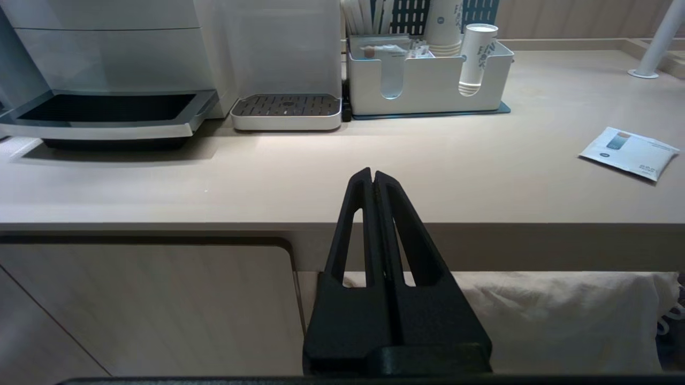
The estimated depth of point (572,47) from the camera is 93 centimetres.
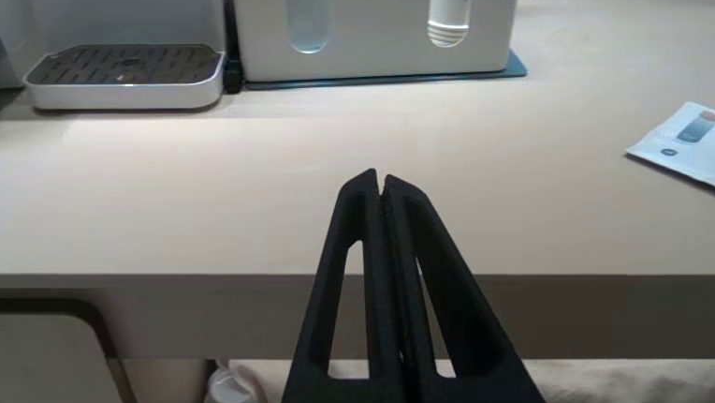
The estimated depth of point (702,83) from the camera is 64 centimetres.
